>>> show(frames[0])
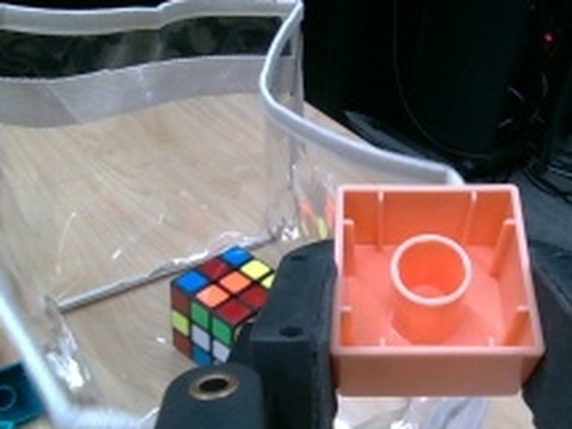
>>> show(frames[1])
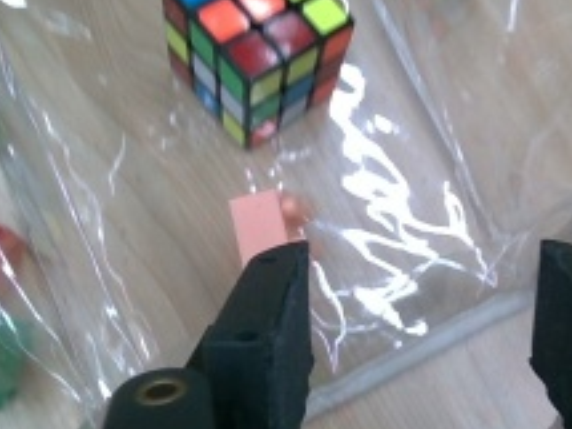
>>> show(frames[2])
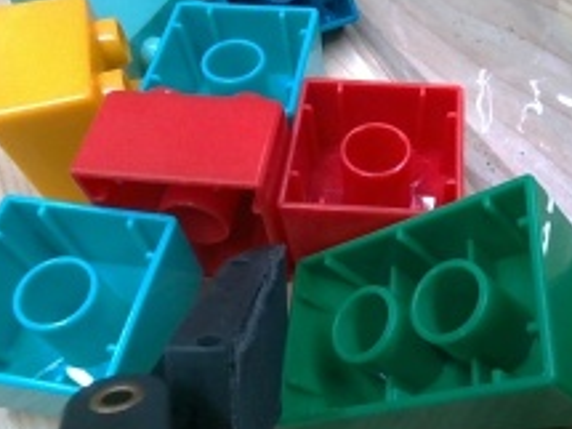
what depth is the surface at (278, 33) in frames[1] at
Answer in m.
0.2 meters
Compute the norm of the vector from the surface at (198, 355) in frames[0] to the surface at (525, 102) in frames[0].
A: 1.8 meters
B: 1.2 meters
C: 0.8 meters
A
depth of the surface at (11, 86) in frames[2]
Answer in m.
0.1 meters
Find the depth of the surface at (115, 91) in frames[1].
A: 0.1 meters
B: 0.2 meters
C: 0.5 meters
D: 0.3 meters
D
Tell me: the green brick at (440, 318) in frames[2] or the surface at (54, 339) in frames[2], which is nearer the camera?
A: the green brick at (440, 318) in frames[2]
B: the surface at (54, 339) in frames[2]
A
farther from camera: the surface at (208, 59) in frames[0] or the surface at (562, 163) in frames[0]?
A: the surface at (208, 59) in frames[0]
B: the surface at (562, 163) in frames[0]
B
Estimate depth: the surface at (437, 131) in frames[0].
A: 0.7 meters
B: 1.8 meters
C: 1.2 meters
B
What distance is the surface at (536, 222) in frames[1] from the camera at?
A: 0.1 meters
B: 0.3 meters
B
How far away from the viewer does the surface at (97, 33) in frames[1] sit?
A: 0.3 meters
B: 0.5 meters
A
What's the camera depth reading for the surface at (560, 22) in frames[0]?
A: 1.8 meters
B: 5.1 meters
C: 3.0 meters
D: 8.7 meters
A
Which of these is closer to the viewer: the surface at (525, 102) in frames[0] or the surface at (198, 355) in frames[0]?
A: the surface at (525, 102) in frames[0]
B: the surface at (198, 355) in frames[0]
B
